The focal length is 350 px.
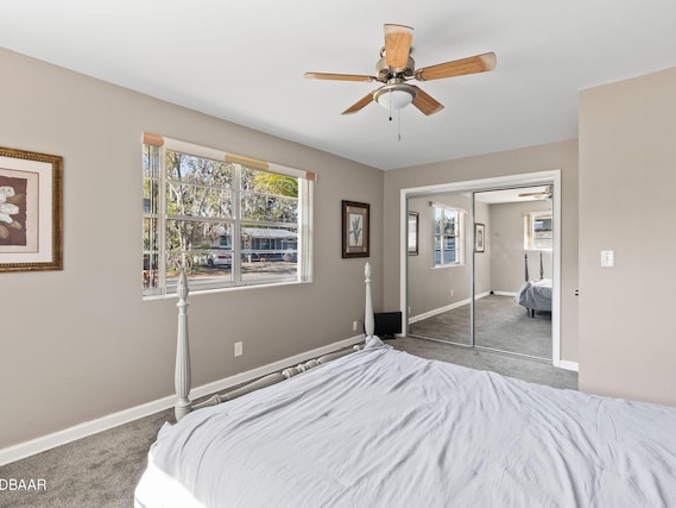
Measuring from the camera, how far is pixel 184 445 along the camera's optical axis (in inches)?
48.3

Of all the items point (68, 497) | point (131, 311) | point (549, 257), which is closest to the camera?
point (68, 497)

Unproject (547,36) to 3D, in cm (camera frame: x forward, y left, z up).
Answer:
(200, -117, 121)

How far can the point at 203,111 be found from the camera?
299 centimetres

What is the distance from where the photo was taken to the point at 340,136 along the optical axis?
3.65 m

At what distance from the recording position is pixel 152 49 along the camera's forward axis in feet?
6.82

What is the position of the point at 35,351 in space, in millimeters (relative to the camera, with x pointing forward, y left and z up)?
(2161, 1889, -608)

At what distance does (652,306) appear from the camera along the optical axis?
240 cm

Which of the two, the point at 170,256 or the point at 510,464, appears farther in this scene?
the point at 170,256

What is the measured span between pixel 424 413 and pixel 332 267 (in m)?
2.94

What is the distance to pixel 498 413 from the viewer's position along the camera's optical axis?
56.6 inches

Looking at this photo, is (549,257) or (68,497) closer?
(68,497)

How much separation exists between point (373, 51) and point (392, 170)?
3041mm

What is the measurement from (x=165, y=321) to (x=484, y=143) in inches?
143

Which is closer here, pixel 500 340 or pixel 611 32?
pixel 611 32

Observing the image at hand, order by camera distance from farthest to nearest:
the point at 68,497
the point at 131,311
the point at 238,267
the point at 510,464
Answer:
the point at 238,267 → the point at 131,311 → the point at 68,497 → the point at 510,464

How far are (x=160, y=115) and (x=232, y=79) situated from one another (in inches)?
29.1

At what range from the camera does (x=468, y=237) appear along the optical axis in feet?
15.0

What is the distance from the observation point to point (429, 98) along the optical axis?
2.13m

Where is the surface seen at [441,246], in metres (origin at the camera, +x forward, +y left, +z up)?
(4.90, -1.42, 0.10)

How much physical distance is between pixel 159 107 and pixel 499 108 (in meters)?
2.76

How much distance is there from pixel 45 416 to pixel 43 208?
132 cm

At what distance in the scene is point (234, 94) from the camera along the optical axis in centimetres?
268
